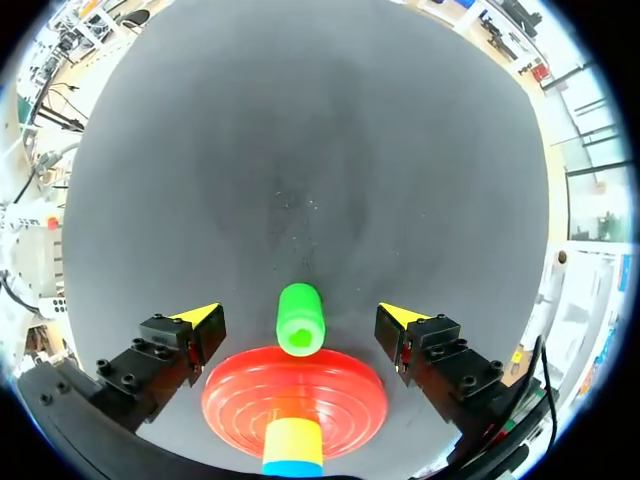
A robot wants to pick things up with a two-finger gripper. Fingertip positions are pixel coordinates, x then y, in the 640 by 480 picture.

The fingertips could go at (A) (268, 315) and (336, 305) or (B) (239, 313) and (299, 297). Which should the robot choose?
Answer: A

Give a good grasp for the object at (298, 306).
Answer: [[262, 310], [340, 311]]

